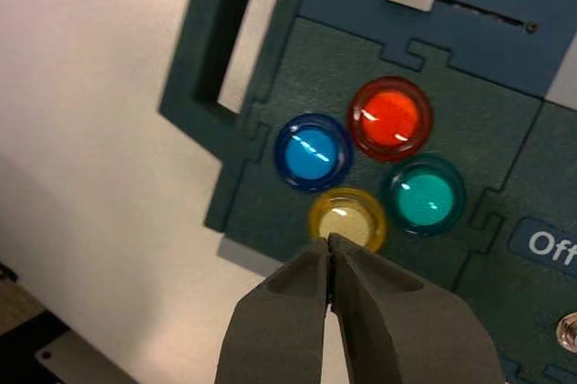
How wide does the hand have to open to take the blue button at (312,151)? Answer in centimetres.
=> 3.2 cm.
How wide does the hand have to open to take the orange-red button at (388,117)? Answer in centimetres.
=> 3.3 cm.
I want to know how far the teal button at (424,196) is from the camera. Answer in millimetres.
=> 147 mm.
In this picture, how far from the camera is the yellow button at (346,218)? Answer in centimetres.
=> 15.6 cm.
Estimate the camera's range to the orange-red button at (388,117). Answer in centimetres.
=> 14.7 cm.
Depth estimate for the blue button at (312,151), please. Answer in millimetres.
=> 154 mm.
